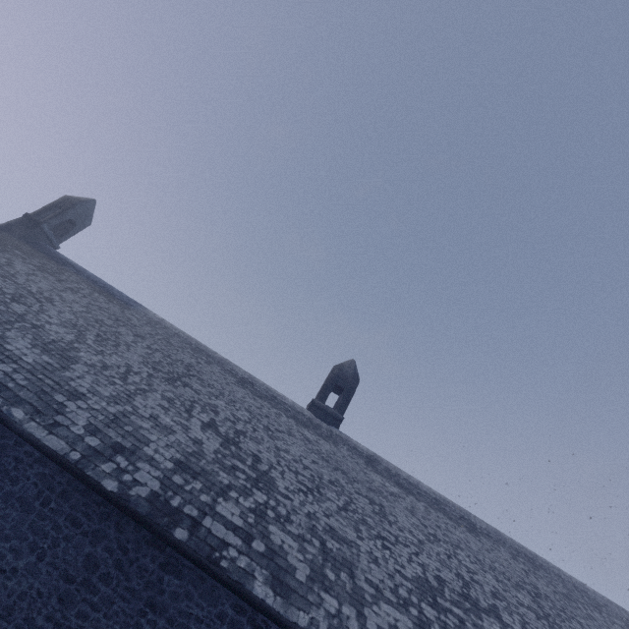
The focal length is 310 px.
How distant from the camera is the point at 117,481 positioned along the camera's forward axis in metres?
7.53

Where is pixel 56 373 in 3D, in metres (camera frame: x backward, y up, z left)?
(-9.58, -1.81, 7.86)

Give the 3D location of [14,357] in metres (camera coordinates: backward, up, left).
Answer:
(-9.34, -1.27, 8.92)

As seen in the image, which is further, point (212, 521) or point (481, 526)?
point (481, 526)

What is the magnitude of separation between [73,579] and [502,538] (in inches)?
643

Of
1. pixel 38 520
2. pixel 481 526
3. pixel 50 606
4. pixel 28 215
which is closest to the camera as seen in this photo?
pixel 50 606

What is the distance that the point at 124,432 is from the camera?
29.2 feet

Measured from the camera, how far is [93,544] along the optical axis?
6.82 m

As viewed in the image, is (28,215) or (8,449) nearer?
(8,449)

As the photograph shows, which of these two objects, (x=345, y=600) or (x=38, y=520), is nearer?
(x=38, y=520)

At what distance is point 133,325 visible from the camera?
1466cm

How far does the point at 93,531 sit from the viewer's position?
6.94m

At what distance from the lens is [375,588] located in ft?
28.0

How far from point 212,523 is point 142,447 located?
2857 mm

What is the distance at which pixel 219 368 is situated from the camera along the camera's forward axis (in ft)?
50.8

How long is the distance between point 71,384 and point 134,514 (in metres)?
4.72

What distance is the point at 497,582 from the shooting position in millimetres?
11414

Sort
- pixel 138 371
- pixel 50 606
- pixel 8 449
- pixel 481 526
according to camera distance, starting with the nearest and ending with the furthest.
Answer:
1. pixel 50 606
2. pixel 8 449
3. pixel 138 371
4. pixel 481 526

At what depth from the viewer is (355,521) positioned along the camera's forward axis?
1059 cm

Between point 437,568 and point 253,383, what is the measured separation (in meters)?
10.2

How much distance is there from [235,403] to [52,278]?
10439 mm

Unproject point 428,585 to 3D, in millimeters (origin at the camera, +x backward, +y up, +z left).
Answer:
(-9602, -8266, -3496)

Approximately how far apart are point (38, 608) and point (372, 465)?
11819mm
